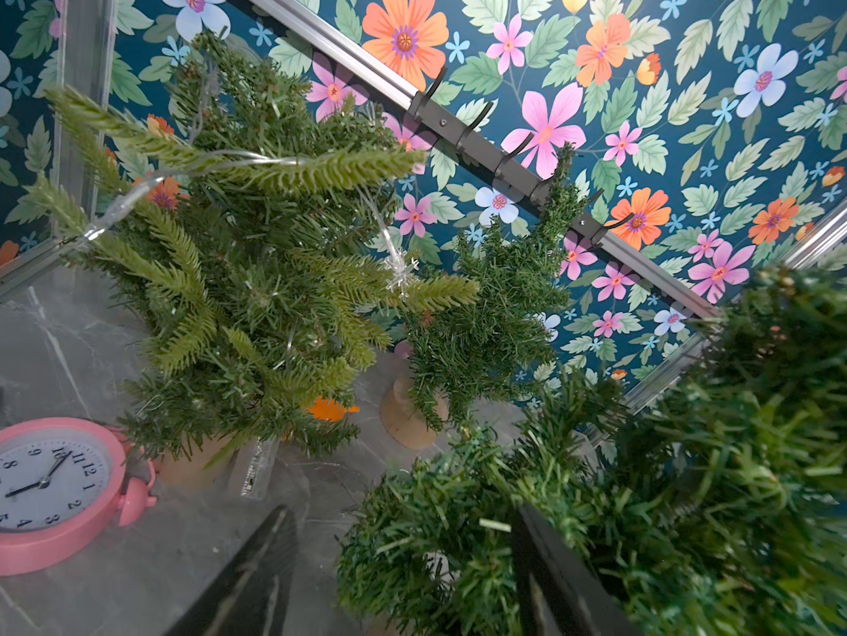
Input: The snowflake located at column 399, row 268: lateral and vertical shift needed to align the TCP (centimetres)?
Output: 0.7 cm to the left and 1.5 cm up.
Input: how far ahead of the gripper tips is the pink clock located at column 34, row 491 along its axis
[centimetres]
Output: 13.1 cm.
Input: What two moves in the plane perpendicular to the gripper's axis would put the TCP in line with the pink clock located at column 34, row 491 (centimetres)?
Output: 29.8 cm to the left and 15.2 cm down.
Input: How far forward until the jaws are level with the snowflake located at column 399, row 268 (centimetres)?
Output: 14.8 cm.
